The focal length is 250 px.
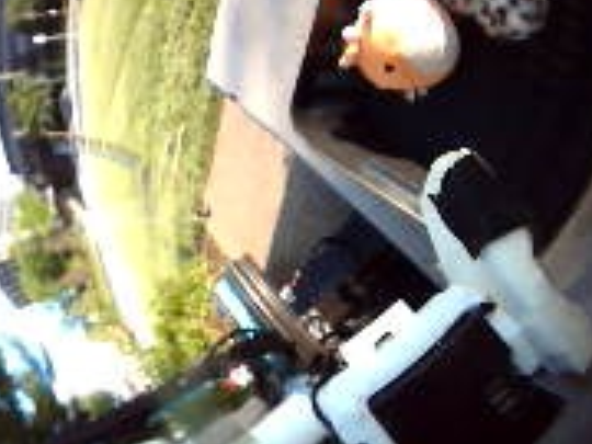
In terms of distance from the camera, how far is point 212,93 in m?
1.424

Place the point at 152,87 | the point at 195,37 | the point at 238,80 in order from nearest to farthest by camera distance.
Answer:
1. the point at 238,80
2. the point at 195,37
3. the point at 152,87

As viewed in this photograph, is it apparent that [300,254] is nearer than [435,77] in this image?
No

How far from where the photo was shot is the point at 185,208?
7.588 ft

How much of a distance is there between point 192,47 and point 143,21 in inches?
53.19

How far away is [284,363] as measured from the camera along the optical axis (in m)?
0.412

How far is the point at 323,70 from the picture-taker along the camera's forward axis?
0.261 meters

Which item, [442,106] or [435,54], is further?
[442,106]

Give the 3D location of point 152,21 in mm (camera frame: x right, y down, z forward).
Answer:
(-1379, -1927, 1677)

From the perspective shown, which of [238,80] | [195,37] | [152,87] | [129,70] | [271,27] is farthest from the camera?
[129,70]

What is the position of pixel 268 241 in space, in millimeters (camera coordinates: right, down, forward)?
(-177, 130, 1610)

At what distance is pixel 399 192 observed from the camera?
0.803 ft

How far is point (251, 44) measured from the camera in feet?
1.435

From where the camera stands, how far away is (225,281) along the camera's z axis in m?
0.480

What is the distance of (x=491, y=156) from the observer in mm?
265

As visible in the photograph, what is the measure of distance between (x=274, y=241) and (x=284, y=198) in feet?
1.076

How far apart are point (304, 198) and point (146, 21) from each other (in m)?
2.554

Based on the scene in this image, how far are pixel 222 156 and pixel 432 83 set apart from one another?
1.573 m

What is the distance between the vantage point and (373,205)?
1.386 feet

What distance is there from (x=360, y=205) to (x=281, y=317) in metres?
0.234

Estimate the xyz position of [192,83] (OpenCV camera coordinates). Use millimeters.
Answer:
(-751, -998, 1538)

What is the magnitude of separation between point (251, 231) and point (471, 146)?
1.529 metres

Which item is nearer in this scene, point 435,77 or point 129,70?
point 435,77
